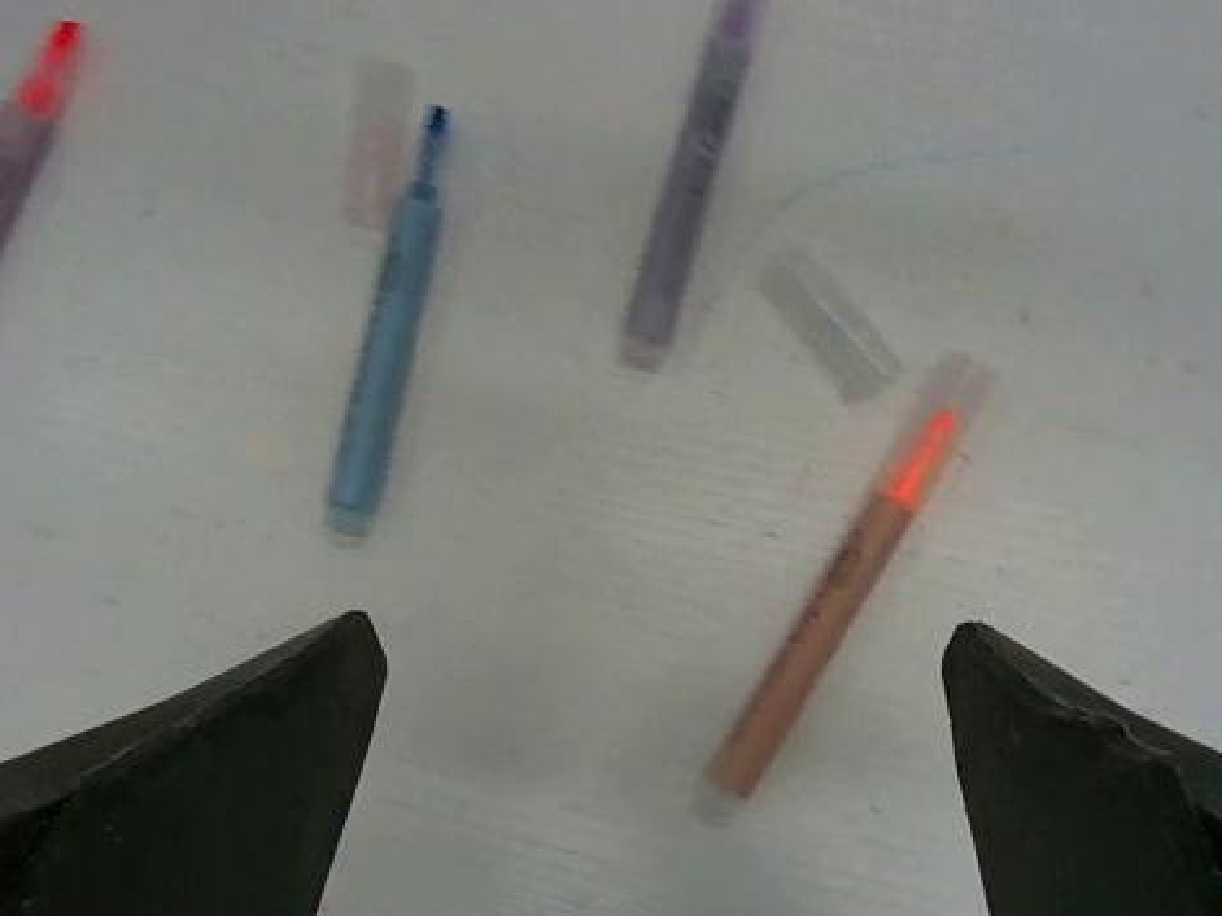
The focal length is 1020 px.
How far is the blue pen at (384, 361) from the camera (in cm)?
24.8
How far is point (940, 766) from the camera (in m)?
0.236
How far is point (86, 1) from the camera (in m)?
0.257
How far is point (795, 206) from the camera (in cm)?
24.9
